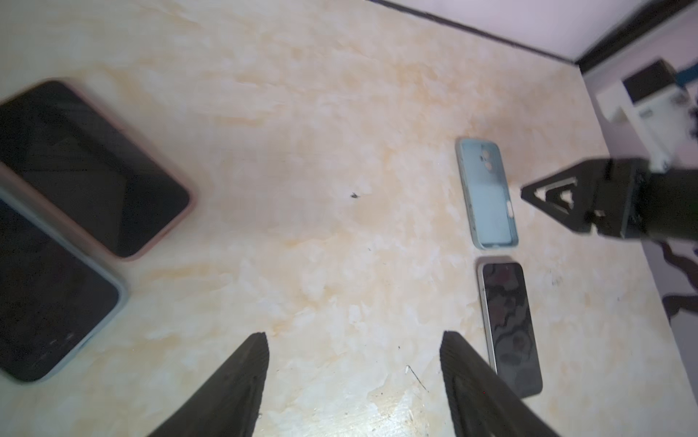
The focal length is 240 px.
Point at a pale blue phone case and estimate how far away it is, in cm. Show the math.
Position in the image: (483, 178)
Edges: (476, 139), (496, 247)
Apparent span = √((496 - 476)² + (247 - 139)²) = 110 px
True span ≈ 15.2 cm
Depth = focal length × true span / apparent span = 240 × 15.2 / 110 = 33.2 cm
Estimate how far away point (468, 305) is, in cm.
29.9
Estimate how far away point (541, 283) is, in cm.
34.7
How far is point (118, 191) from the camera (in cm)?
20.1
